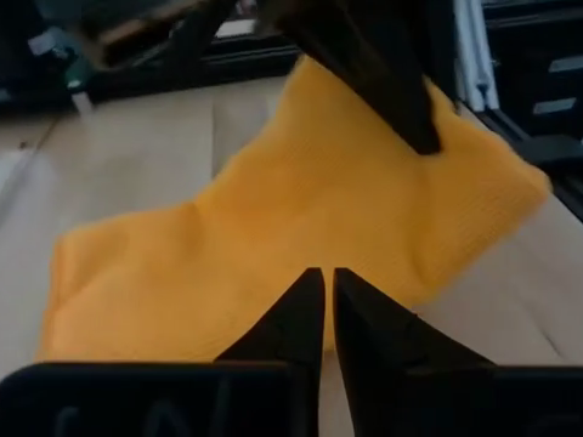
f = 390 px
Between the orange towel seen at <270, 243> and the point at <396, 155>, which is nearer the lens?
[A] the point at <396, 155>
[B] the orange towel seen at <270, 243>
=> A
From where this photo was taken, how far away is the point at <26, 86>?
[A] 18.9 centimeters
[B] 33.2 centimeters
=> B
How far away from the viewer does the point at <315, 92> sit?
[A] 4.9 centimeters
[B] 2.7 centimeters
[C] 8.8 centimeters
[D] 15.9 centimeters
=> D
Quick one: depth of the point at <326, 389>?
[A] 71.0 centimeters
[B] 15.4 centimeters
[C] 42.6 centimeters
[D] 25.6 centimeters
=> B
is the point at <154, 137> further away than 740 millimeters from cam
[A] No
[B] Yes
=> A
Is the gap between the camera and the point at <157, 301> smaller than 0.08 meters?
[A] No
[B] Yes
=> A
